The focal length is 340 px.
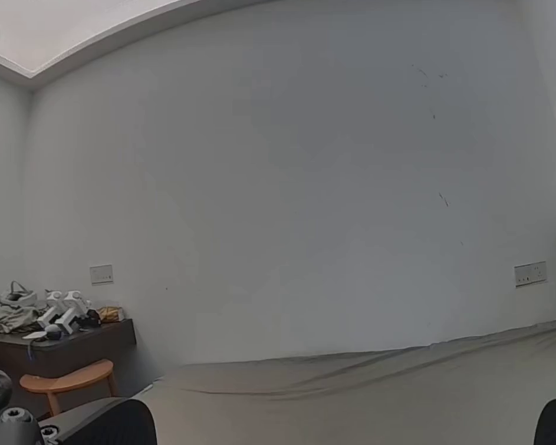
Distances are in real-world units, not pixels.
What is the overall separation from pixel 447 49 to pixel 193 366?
199.0cm

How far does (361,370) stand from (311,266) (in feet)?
1.629

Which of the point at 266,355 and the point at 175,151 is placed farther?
the point at 175,151

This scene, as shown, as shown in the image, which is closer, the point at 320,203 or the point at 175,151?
the point at 320,203

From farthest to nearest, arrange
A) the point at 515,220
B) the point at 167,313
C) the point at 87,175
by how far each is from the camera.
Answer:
the point at 87,175, the point at 167,313, the point at 515,220

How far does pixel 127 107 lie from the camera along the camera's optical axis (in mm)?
1766

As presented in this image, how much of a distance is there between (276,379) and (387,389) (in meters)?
0.446

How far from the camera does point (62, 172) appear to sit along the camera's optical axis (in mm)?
1857

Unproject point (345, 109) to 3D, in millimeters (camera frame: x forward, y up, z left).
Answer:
(1469, 525, -295)

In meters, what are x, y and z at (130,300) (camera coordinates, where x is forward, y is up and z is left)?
(1.673, -0.400, 0.802)

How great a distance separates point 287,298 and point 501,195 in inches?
42.72

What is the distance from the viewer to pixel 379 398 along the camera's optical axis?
918 mm

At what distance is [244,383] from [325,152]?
1037 mm

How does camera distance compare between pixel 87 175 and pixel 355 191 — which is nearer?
pixel 355 191

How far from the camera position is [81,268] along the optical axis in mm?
1772

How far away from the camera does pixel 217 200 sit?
5.182 ft

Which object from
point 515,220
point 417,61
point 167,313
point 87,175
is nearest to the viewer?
point 515,220

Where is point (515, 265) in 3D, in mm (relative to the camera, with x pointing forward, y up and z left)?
(1234, -189, -1058)

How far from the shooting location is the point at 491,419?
0.631 metres

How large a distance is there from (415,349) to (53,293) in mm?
1807

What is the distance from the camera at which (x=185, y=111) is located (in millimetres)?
1664

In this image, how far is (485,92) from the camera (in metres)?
1.314

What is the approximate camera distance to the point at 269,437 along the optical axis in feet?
2.644
